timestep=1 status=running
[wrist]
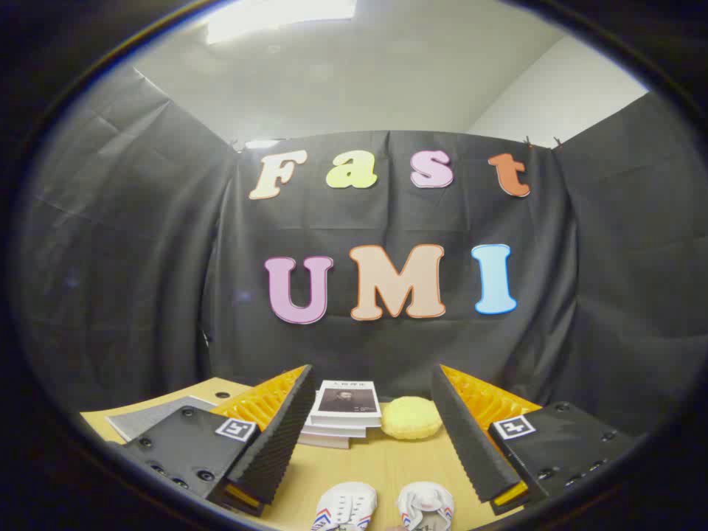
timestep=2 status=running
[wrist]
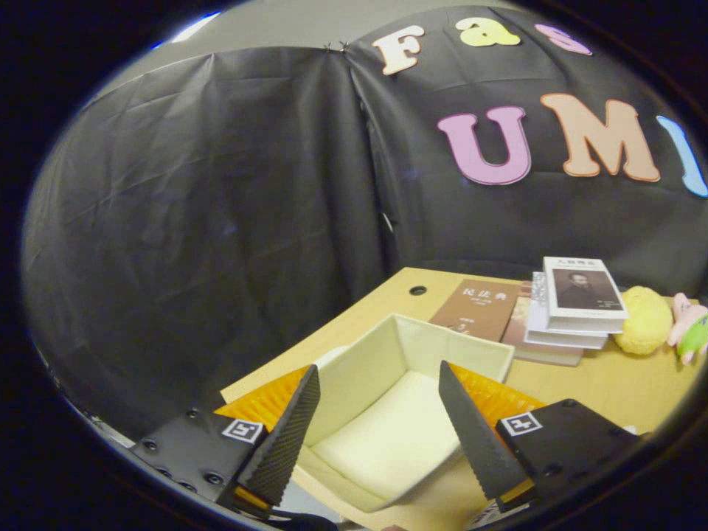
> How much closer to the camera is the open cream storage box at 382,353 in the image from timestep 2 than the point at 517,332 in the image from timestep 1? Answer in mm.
423 mm.
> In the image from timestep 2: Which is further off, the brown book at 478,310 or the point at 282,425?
The brown book at 478,310.
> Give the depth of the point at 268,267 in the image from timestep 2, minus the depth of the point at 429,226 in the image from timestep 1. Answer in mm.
-225 mm.
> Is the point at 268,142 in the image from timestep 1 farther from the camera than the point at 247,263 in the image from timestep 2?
Yep.
